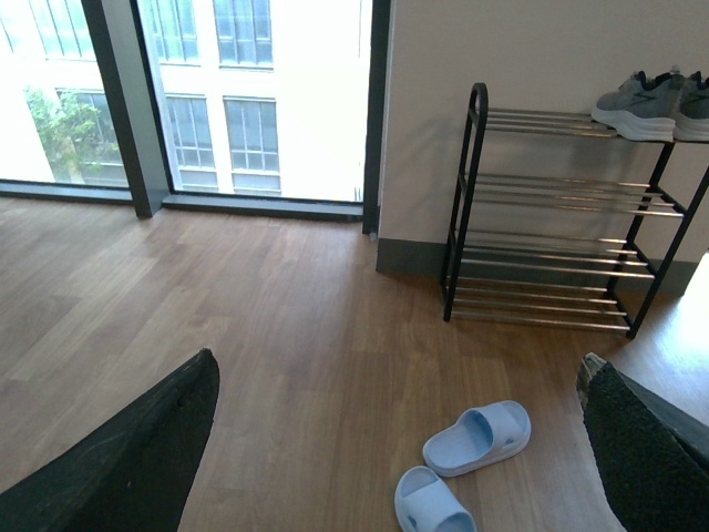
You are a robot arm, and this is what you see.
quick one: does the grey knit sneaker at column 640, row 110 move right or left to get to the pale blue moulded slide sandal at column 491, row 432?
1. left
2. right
1
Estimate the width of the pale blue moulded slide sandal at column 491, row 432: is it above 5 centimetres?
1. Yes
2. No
1
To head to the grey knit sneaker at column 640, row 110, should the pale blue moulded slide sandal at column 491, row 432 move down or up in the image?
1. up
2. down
1
